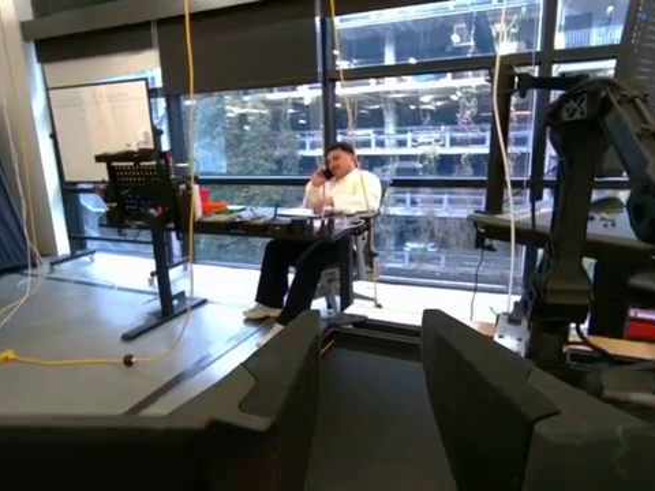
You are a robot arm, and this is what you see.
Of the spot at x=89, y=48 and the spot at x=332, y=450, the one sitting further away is the spot at x=89, y=48.
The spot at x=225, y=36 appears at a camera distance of 12 feet.
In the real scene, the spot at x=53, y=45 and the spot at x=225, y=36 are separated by 6 feet, point to point.
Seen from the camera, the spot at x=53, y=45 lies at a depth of 14 feet.
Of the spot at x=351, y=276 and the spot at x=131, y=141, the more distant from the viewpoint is the spot at x=131, y=141.
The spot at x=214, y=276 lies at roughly 13 feet from the camera.
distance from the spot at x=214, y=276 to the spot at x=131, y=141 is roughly 5 feet
